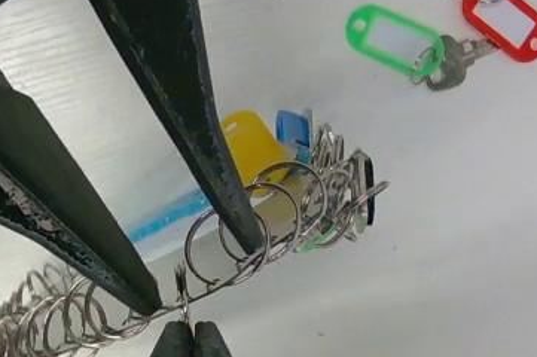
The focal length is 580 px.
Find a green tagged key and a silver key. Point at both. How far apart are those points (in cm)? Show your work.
Green tagged key: at (384, 34), depth ≈ 27.5 cm
Silver key: at (463, 52), depth ≈ 27.6 cm
Difference across the image ≈ 3.9 cm
Depth difference = 27.6 - 27.5 = 0.1 cm
Straight-line distance = √(difference across the image² + depth difference²) = √(3.9² + 0.1²) = 3.9 cm
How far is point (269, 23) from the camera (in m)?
0.275
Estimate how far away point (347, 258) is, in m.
0.295
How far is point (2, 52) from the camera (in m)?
0.278
